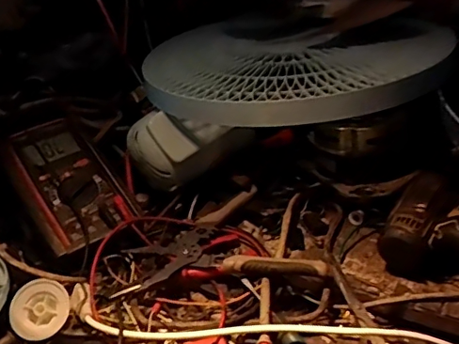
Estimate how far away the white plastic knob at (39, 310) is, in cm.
49.4
